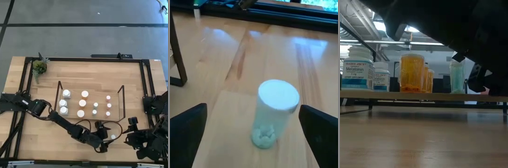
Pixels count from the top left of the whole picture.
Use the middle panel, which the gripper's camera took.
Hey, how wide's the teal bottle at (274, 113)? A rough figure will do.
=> Looks like 2 centimeters.
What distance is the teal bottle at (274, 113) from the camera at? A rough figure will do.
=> That's 9 centimeters.
